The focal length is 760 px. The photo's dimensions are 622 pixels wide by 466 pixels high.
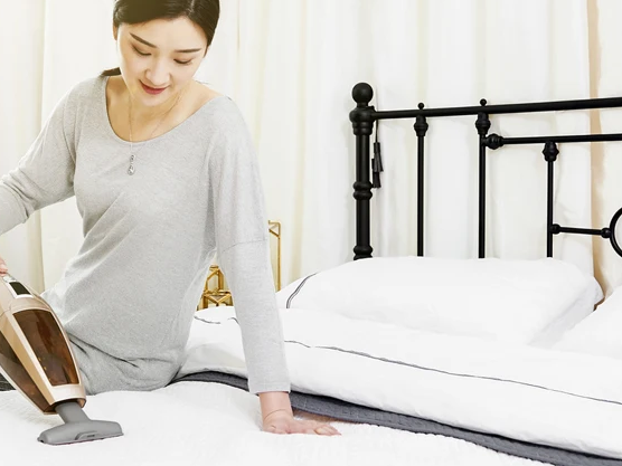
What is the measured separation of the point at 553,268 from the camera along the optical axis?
1.81 m

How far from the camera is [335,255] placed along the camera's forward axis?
2390mm

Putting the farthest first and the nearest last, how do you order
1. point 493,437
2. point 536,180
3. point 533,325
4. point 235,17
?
1. point 235,17
2. point 536,180
3. point 533,325
4. point 493,437

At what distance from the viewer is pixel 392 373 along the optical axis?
1174 mm

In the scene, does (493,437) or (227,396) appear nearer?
(493,437)

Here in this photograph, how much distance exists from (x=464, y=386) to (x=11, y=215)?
2.66ft

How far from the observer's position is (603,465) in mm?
937

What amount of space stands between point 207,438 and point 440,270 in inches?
37.8

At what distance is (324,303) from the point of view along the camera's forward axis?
5.97 feet

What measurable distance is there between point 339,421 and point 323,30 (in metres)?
1.50

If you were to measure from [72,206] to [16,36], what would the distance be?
0.52 m

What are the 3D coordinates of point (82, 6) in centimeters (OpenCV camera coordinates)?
(-69, -69, 228)

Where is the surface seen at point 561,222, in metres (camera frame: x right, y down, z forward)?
(0.66, -0.03, 1.99)

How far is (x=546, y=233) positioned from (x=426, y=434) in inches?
43.1

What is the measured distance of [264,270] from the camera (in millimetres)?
1166

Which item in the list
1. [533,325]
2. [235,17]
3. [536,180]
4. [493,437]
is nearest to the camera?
[493,437]

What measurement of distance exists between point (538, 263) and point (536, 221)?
234mm

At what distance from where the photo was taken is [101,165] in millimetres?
1268

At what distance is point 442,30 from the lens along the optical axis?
7.13ft

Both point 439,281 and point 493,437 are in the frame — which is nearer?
point 493,437

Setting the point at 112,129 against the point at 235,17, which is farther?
the point at 235,17

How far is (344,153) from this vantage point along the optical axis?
2.40 m

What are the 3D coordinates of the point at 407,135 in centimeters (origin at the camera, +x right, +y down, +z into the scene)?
(29, -29, 229)
